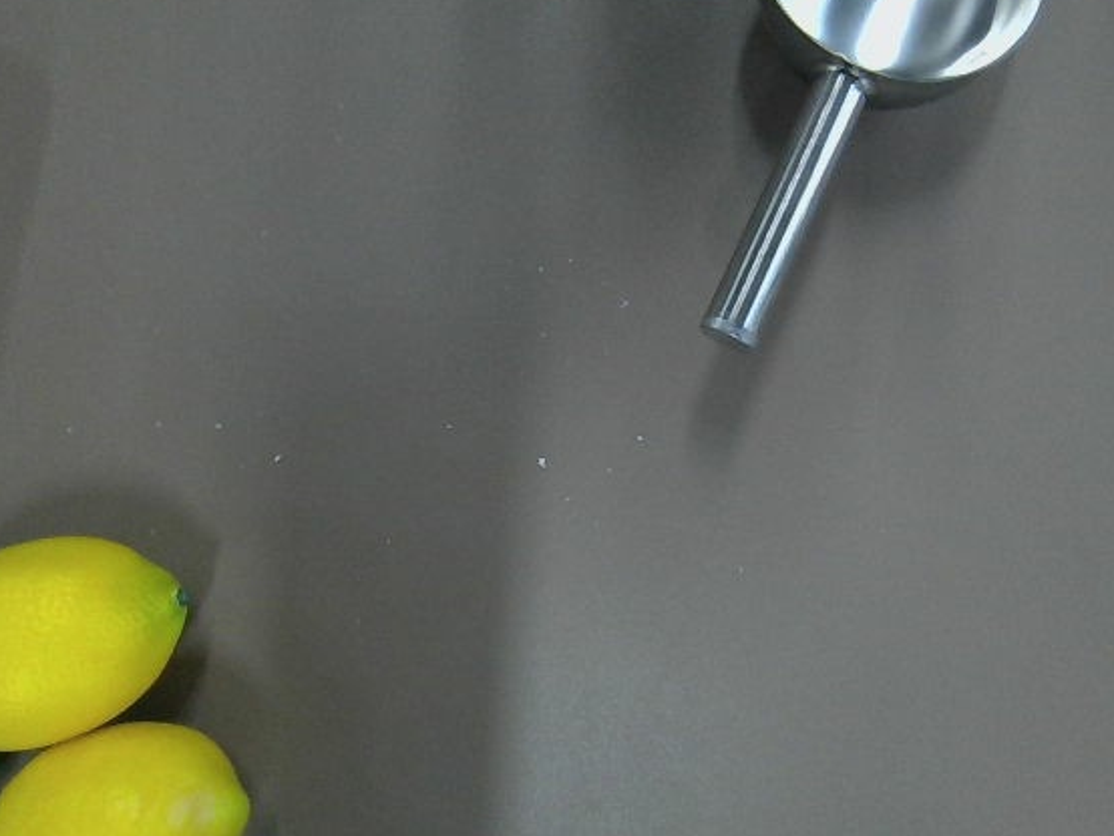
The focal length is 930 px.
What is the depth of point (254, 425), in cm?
34.3
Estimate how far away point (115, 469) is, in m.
0.343
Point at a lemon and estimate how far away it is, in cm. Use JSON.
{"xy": [85, 615], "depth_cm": 29.5}
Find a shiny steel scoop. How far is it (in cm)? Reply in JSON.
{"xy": [889, 19], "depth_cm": 31.6}
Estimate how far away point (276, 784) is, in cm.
34.5
